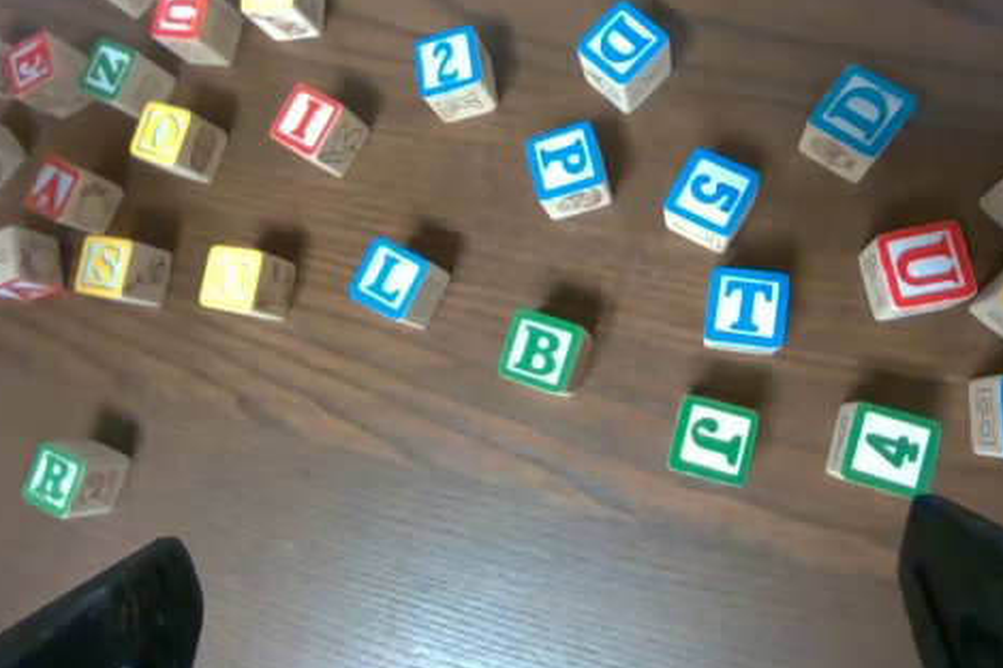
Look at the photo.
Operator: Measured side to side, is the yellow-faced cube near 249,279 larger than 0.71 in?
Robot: Yes
